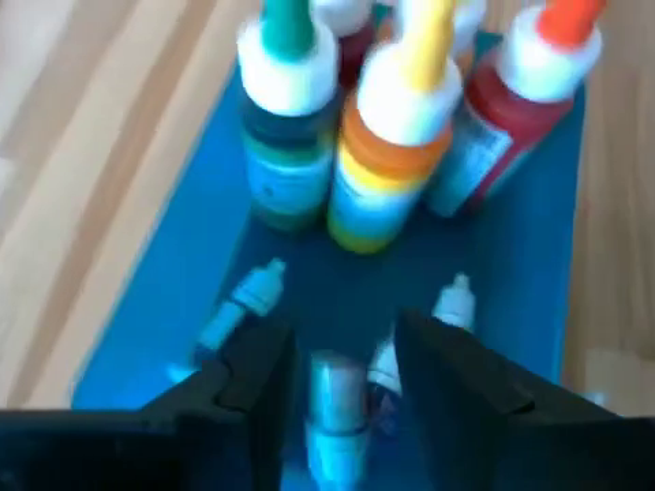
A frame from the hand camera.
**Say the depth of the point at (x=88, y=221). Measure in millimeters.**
200 mm.

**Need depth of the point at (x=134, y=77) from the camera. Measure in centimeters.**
23.2 cm.

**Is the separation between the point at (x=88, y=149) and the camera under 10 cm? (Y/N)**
N.

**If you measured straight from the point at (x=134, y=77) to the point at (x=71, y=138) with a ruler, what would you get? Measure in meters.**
0.047 m.

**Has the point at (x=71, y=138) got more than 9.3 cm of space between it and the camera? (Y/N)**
Y.

